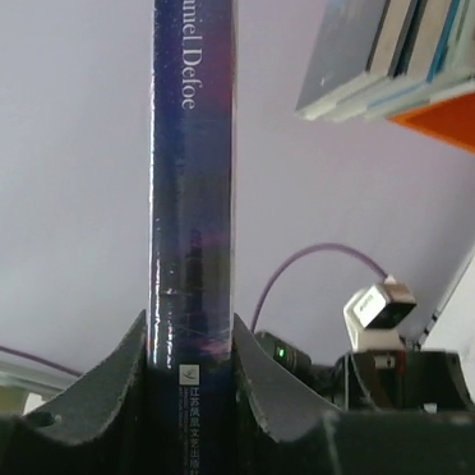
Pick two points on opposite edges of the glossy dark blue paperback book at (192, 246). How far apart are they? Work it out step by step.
True size: about 1.7 cm
Opposite edges: (151, 246), (232, 246)
Size in the image = 232 - 151 = 81 px
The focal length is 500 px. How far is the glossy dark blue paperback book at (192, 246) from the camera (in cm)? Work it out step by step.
Depth = focal length * true size / size in the image = 500 * 1.7 / 81 = 10.5 cm
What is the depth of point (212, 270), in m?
0.102
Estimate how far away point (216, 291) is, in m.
0.102
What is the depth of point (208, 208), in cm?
10.2
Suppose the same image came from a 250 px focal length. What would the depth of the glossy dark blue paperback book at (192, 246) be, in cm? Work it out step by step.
Depth = focal length * true size / size in the image = 250 * 1.7 / 81 = 5.2 cm
